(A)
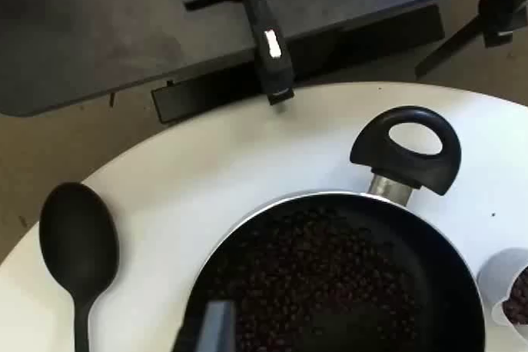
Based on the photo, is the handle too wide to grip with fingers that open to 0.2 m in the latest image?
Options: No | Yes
No
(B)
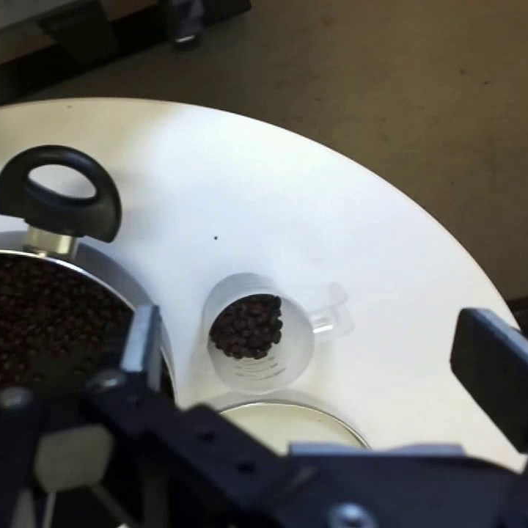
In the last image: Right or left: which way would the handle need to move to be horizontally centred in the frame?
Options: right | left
right
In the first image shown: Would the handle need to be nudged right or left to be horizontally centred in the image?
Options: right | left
left
